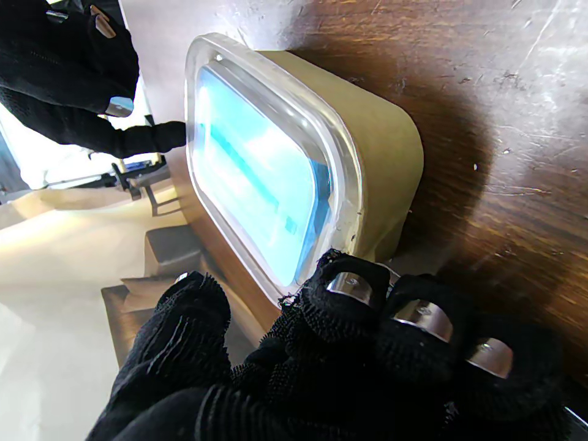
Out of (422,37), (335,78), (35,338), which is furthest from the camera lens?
(35,338)

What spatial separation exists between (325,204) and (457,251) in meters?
0.065

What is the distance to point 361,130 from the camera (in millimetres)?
131

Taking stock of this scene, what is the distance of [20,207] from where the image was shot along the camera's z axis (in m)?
0.792

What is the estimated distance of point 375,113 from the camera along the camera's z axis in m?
0.142

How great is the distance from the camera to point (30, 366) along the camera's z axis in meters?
0.479

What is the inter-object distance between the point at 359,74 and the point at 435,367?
137mm

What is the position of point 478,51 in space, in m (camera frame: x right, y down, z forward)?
(0.063, -0.058, 0.118)

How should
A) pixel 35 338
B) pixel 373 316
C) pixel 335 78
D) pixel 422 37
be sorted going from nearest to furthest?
pixel 373 316 < pixel 422 37 < pixel 335 78 < pixel 35 338

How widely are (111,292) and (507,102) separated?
671mm

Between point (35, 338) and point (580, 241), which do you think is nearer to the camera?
point (580, 241)

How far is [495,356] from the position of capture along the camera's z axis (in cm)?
9.2

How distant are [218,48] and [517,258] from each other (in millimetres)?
185

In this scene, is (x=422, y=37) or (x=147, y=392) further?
(x=422, y=37)

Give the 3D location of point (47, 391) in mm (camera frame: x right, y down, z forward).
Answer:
(-344, 237, 447)

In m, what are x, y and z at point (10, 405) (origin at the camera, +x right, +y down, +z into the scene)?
(-0.384, 0.249, 0.429)

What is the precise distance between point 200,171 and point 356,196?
0.530 feet

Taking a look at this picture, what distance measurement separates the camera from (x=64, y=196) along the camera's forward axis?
2.699ft

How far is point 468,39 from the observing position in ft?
0.392

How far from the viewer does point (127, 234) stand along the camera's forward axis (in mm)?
764

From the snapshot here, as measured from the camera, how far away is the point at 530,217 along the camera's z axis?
0.393 ft

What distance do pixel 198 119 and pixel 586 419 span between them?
0.839 feet

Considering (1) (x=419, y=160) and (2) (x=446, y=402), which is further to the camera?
(1) (x=419, y=160)
